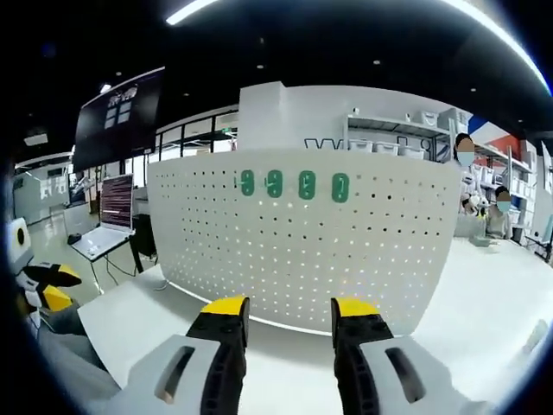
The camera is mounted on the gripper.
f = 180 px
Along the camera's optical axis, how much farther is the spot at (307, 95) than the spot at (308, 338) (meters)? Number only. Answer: 2.14
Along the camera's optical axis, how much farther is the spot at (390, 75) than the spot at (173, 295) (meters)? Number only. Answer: 1.33
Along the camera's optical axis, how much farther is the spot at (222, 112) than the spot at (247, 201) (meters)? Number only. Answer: 3.09
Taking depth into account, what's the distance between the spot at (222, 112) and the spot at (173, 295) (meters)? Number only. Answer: 4.00
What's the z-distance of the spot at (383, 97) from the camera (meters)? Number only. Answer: 2.14
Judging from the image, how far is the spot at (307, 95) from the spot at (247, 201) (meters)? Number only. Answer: 2.86
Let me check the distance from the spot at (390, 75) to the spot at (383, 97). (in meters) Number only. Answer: 0.43
